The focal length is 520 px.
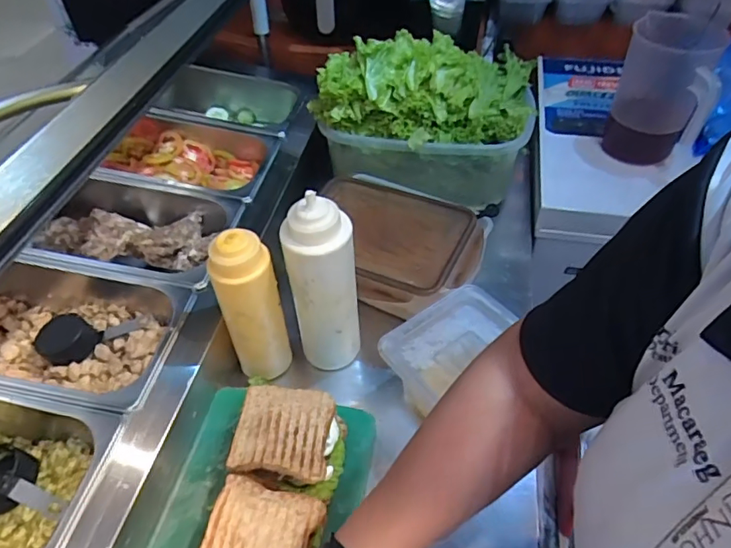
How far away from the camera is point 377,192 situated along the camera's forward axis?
2.606 ft

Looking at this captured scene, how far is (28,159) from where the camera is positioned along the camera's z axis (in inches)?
15.32

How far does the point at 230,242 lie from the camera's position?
0.547 m

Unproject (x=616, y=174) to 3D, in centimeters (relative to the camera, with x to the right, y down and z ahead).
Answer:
(42.6, -16.9, 88.7)

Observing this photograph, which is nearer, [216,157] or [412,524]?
[412,524]

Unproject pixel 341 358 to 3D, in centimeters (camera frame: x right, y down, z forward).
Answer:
(-3.1, 11.1, 68.8)

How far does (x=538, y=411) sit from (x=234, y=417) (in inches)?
14.88

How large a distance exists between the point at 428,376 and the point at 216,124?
1.942ft

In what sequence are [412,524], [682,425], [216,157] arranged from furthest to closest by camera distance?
[216,157]
[412,524]
[682,425]

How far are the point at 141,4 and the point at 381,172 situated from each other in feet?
2.224

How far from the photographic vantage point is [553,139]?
96.7 cm

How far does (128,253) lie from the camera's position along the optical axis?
2.506 ft

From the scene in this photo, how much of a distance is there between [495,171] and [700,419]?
2.141 feet

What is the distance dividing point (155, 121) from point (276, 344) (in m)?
0.509

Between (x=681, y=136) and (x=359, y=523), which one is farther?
(x=681, y=136)

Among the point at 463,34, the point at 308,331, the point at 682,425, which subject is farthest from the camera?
the point at 463,34

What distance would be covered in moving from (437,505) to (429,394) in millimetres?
199

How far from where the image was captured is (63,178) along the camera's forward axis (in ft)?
1.358

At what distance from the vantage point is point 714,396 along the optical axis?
223mm

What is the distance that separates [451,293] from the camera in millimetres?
656

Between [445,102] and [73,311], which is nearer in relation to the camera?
[73,311]

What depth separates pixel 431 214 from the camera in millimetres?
747

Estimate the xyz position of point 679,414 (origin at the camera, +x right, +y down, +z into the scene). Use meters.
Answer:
(0.145, 0.065, 0.241)
